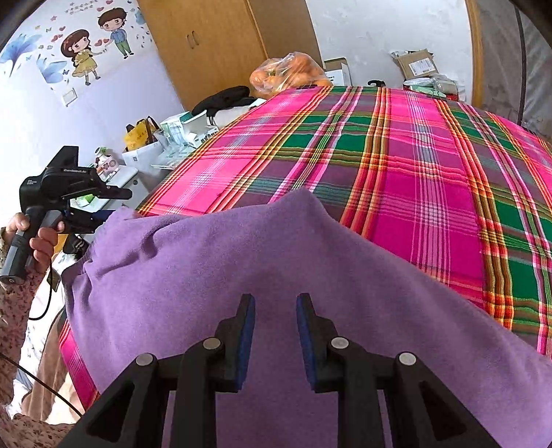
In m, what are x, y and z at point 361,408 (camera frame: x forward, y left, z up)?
(0.041, -0.023, -0.049)

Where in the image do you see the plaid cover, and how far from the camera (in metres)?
(406, 167), 0.207 metres

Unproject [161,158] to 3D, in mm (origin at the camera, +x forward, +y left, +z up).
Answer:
(791, 455, 269)

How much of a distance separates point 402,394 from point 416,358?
0.055 feet

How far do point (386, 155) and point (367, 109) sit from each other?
0.544ft

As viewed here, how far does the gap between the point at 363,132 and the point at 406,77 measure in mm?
1020

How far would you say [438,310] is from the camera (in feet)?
0.313

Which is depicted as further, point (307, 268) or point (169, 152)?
point (169, 152)

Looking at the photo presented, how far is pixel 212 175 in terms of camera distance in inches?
11.58

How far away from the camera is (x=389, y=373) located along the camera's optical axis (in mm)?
57

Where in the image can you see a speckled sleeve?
(4, 296)

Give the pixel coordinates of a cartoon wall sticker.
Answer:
(92, 46)

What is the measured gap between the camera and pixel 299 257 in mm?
145

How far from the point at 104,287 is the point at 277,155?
262mm

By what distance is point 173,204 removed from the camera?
0.902 ft

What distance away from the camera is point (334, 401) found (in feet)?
0.274

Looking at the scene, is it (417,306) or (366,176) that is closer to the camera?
(417,306)

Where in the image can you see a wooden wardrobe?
(205,40)

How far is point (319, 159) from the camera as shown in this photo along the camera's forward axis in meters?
0.255

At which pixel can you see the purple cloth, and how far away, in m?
(241,259), 0.154 m

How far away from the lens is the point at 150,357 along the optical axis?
6.1 centimetres

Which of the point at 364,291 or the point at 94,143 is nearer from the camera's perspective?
the point at 364,291
